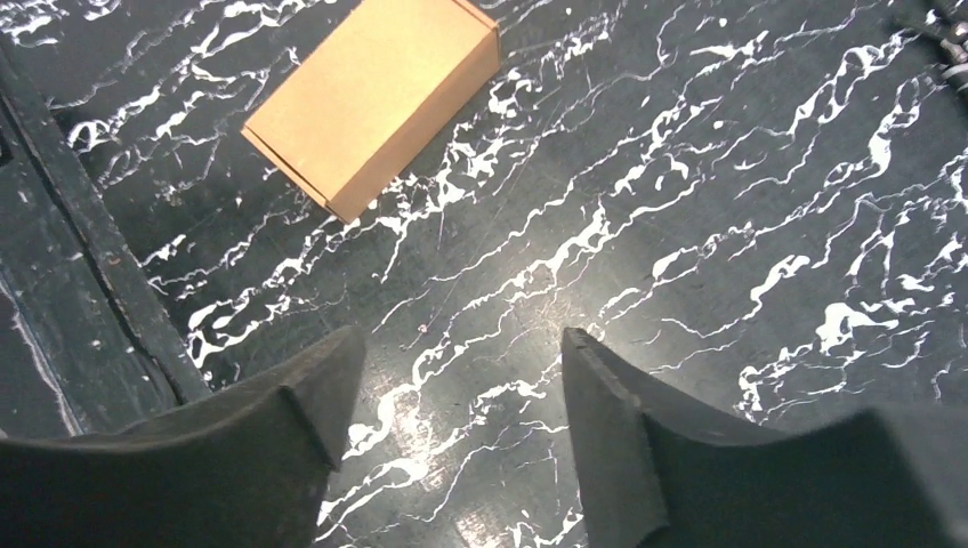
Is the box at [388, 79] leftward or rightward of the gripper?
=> Left
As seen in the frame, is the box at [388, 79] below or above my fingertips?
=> Above
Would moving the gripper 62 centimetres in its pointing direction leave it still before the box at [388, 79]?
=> No
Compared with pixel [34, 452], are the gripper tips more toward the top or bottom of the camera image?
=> Top
